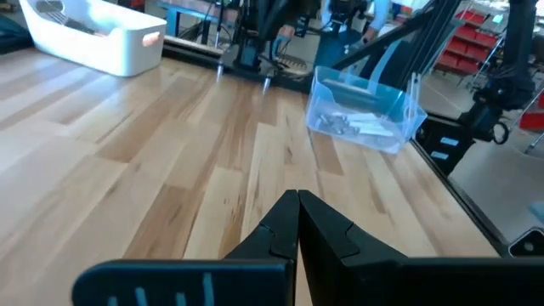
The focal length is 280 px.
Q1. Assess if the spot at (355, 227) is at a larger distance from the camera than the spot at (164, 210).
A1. No

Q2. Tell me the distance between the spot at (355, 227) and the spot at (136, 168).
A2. That's roughly 28.2 cm.

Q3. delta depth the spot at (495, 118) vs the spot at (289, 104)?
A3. Depth difference is 10.8 cm.

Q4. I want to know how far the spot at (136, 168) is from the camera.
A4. Depth: 29.7 cm.

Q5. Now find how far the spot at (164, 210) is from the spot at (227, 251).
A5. Roughly 7.3 cm in a straight line.

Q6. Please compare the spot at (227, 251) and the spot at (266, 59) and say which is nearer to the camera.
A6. Going with the spot at (227, 251).

